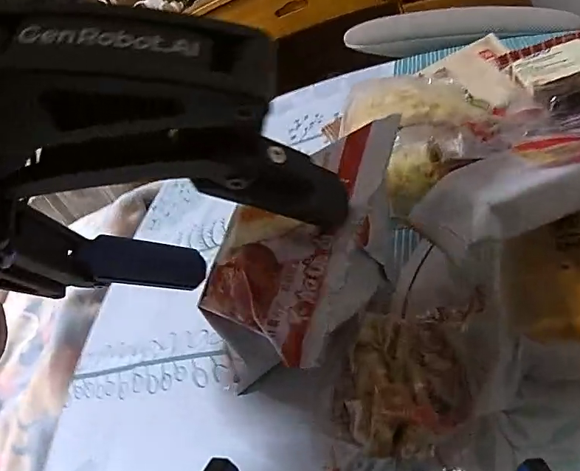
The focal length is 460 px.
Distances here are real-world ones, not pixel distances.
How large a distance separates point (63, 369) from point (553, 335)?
1.693ft

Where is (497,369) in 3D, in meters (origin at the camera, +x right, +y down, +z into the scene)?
(0.065, 0.041, 0.126)

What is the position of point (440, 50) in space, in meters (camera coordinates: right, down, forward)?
(0.123, -0.171, 0.364)

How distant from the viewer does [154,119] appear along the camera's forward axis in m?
0.09

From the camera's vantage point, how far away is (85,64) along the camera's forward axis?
2.84 inches

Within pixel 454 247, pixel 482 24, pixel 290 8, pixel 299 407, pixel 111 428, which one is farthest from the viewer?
pixel 290 8

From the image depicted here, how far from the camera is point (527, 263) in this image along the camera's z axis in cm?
13.0

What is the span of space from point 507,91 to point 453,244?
0.14 meters

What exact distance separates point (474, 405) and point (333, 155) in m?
0.10

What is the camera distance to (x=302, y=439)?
165 millimetres

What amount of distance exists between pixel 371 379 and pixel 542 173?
83mm

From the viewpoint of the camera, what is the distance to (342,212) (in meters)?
0.14

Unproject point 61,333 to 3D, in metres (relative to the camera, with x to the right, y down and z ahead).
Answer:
(-0.295, 0.105, 0.515)

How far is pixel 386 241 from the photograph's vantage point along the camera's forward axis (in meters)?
0.15

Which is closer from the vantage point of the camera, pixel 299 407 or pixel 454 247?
pixel 454 247

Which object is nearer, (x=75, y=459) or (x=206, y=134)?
(x=206, y=134)

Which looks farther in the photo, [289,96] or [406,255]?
[289,96]

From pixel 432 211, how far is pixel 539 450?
8.6 cm

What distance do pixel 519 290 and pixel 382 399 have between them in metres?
0.06

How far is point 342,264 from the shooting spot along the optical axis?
0.434ft

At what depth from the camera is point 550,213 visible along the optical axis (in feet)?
0.40

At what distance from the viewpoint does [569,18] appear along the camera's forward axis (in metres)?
0.33

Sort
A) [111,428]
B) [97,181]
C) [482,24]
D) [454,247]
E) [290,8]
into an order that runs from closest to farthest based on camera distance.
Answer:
[97,181] < [454,247] < [111,428] < [482,24] < [290,8]
